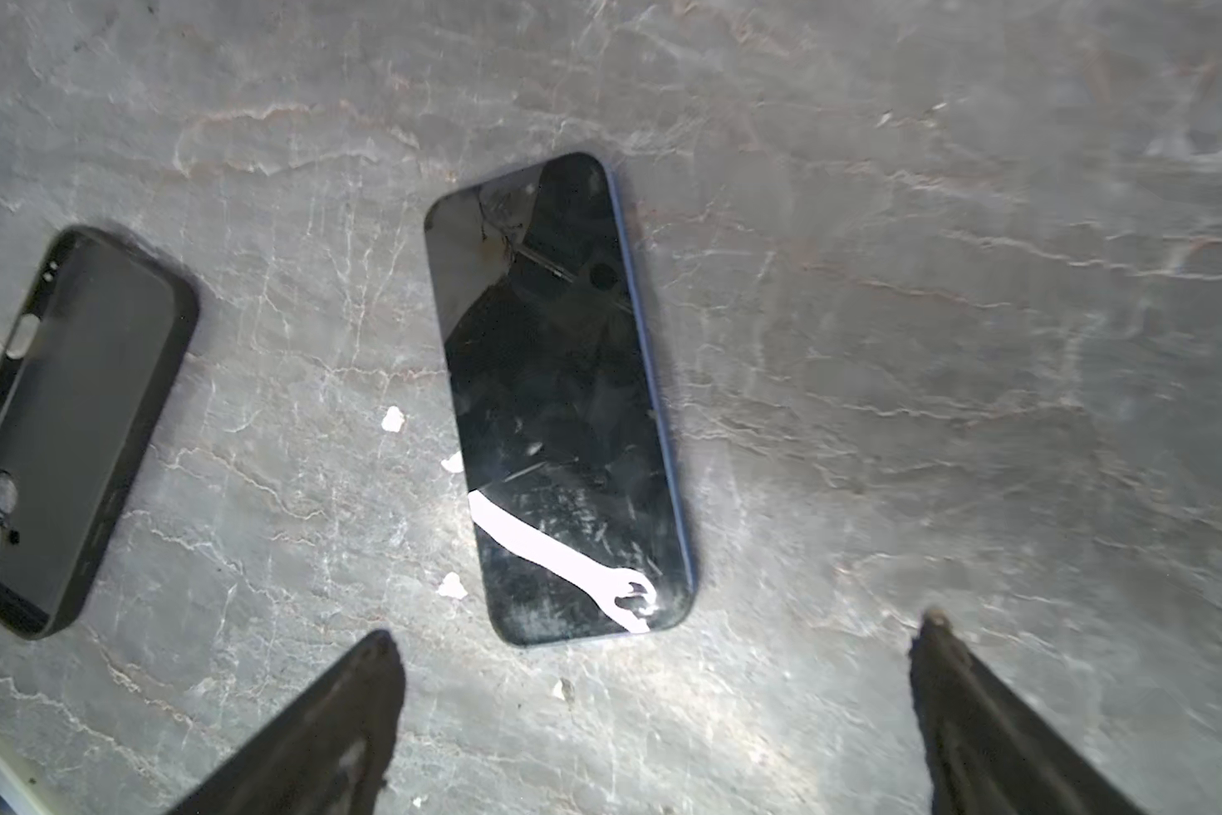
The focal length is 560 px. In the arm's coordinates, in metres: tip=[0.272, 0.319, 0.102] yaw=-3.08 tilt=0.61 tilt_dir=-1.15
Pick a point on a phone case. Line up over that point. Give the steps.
Phone case: at (80, 385)
Spot straight below the gripper: (713, 538)
Gap right in the image ≈ -0.262 m
Gap up in the image ≈ 0.048 m
Image right, in the arm's axes = (cos(yaw), sin(yaw)) = (cos(-3.08), sin(-3.08)) = (-0.998, -0.062)
Image up, in the arm's axes = (-sin(yaw), cos(yaw)) = (0.062, -0.998)
Move = gap right × image right + gap up × image up = -0.262 × (-0.998, -0.062) + 0.048 × (0.062, -0.998) = (0.264, -0.032) m
Goal = tip + move = (0.272, 0.319) + (0.264, -0.032) = (0.536, 0.287) m
Distance to move = √(0.264² + (-0.032)²) = 0.266 m
Lined up to begin with (within 0.02 m)? 0.266 ≥ 0.02, so no
